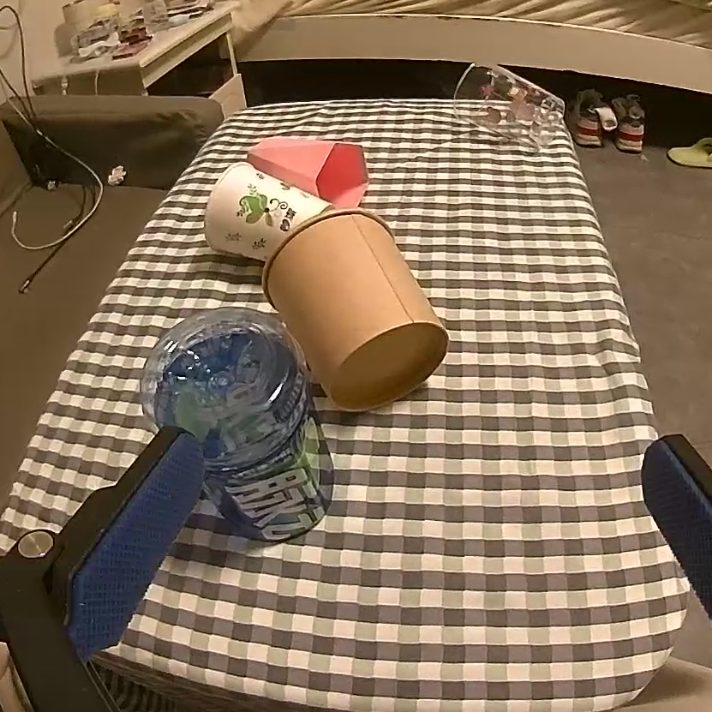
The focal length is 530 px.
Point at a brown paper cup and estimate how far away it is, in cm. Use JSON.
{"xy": [365, 326], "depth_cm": 25.6}
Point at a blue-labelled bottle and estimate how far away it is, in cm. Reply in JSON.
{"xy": [227, 377], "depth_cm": 19.9}
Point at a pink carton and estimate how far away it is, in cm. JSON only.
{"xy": [327, 168], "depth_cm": 39.4}
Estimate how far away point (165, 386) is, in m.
0.194
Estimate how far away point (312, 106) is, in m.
0.600
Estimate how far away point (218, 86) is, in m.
1.390
